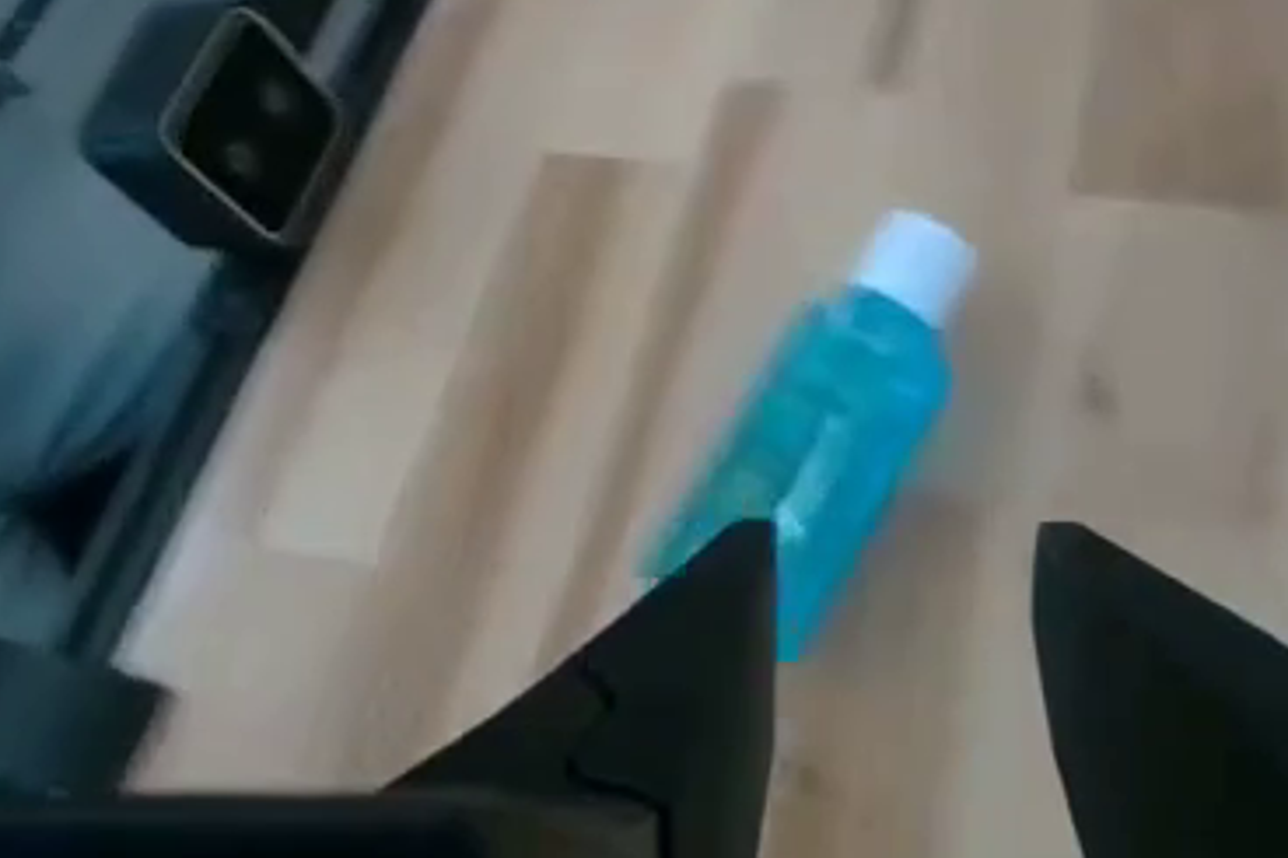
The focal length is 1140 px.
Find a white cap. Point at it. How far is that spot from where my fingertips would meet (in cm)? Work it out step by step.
Where the fingertips would meet: at (909, 565), depth ≈ 10.9 cm
White cap: at (918, 260), depth ≈ 22.8 cm
Ahead = object depth - fingertip depth = 22.8 - 10.9 = 11.9 cm
Right of the fingertips ≈ 1.3 cm
Down from the fingertips ≈ -4.1 cm
Total distance = sqrt(ahead^2 + right^2 + down^2) = sqrt(11.9^2 + 1.3^2 + (-4.1)^2) = 12.7 cm
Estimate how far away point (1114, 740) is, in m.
0.083
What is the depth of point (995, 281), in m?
0.244
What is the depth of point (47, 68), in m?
1.654
